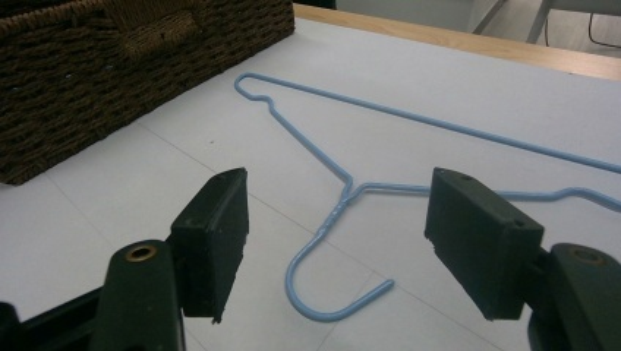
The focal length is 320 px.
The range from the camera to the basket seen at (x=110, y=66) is 295 millimeters.
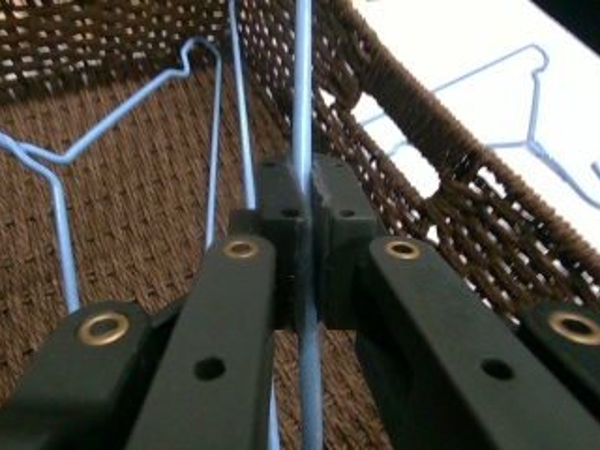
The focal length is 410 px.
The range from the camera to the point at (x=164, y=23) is 306 millimeters.
